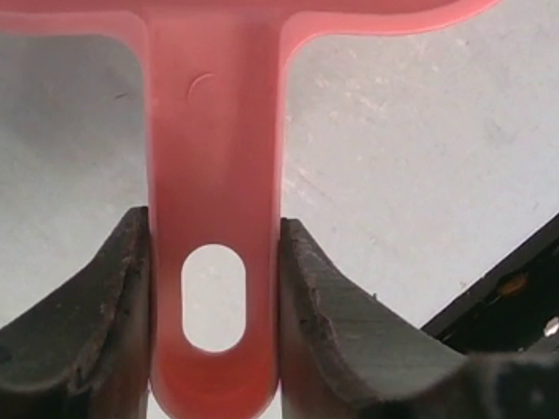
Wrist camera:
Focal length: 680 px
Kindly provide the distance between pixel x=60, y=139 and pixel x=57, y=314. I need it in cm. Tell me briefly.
The vector from pixel x=60, y=139 to pixel x=57, y=314 has a length of 8.4 centimetres.
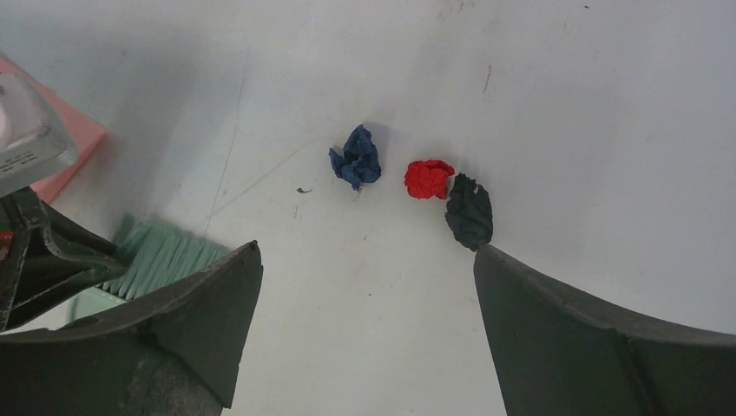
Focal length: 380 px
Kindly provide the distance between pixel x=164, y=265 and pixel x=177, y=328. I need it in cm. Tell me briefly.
The vector from pixel x=164, y=265 to pixel x=177, y=328 has a length of 24.6 centimetres.
